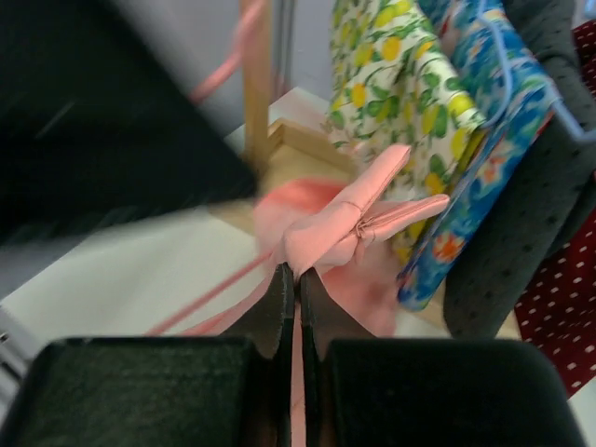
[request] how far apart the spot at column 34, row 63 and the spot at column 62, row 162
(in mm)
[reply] 18 mm
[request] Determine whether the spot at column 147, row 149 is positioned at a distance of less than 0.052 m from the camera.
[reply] no
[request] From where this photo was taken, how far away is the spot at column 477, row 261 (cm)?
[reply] 27.5 cm
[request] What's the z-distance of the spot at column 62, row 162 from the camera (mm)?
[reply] 73 mm
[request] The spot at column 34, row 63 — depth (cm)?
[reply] 6.7 cm
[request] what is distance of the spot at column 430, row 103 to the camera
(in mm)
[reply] 236 mm
